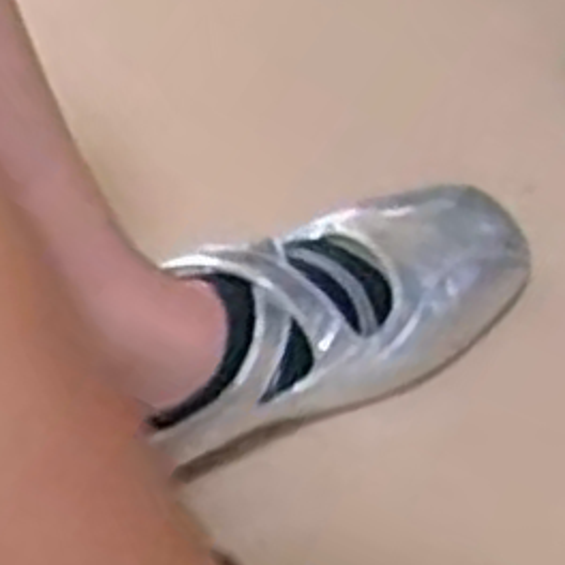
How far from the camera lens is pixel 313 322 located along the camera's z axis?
21.99 inches

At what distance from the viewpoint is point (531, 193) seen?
2.283ft

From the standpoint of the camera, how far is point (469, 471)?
593mm

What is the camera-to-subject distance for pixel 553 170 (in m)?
0.69

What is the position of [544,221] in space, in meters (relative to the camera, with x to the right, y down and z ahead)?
(0.134, -0.031, 0.687)

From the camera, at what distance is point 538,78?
714 millimetres

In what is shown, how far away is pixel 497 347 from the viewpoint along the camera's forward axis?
63.0 cm

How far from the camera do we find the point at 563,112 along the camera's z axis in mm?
704

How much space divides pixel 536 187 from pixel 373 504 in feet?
0.67

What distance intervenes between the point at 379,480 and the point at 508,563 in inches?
2.58

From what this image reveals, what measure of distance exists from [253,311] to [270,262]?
24 millimetres

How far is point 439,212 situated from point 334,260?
5.9 cm

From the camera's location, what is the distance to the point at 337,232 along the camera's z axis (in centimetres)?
61.5

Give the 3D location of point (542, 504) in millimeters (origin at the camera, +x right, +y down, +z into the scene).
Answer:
(111, 94, 580)

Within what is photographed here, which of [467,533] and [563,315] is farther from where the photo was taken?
[563,315]

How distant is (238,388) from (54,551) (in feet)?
0.81

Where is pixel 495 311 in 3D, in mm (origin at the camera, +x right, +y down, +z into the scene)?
(97, 13, 617)

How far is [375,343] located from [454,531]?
0.09m

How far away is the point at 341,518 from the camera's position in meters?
0.58
